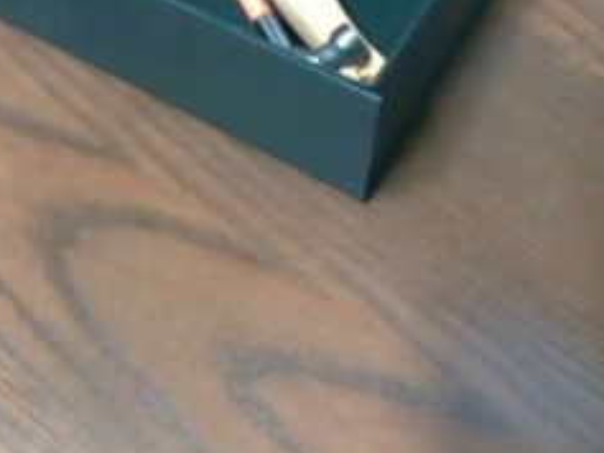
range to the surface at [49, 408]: 31.9 cm.
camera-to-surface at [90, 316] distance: 33.6 cm.
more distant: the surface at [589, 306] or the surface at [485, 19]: The surface at [485, 19].
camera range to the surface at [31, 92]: 38.4 cm.
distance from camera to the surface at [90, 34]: 36.8 cm.
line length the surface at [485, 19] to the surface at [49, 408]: 27.4 cm.
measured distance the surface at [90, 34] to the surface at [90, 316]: 12.3 cm.
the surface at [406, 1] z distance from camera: 41.4 cm.
